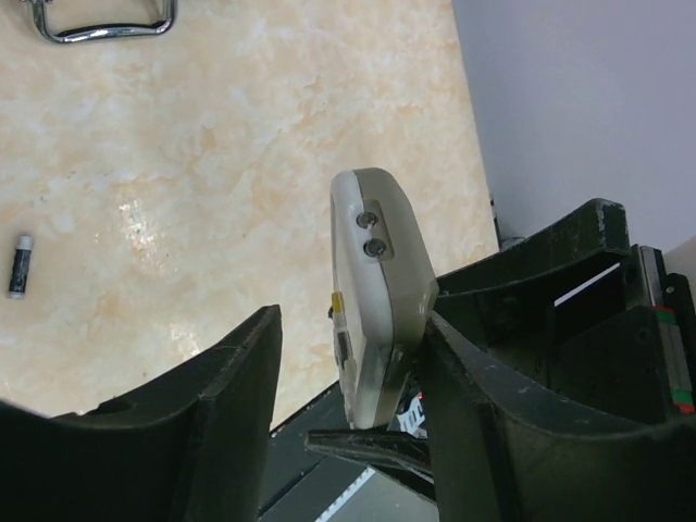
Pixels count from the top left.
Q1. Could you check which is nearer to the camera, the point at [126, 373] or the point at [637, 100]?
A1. the point at [126, 373]

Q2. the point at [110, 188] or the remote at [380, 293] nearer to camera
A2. the remote at [380, 293]

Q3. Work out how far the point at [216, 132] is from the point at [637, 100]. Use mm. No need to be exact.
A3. 529 millimetres

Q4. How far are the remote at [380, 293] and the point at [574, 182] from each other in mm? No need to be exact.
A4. 679 millimetres

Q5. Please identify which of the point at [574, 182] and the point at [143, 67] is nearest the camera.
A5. the point at [143, 67]

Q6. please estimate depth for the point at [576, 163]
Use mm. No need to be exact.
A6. 681 millimetres

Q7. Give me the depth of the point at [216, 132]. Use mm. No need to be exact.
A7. 412 millimetres

